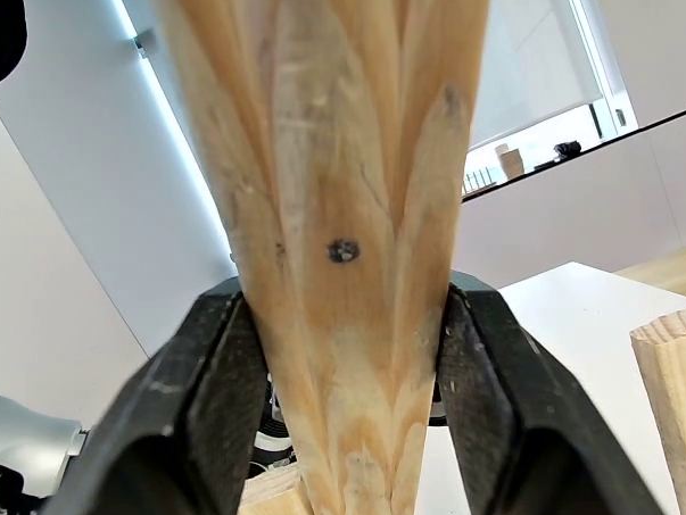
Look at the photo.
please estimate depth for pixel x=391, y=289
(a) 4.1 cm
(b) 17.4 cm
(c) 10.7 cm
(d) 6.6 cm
(d) 6.6 cm
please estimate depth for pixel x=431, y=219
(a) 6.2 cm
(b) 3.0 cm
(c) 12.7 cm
(a) 6.2 cm
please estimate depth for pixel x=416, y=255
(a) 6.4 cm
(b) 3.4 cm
(a) 6.4 cm
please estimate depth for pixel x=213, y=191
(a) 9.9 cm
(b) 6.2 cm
(b) 6.2 cm
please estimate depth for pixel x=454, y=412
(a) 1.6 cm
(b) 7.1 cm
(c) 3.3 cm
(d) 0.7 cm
(b) 7.1 cm
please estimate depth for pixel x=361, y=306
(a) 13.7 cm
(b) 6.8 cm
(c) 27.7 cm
(b) 6.8 cm
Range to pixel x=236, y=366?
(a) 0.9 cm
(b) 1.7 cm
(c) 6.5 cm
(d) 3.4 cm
(c) 6.5 cm
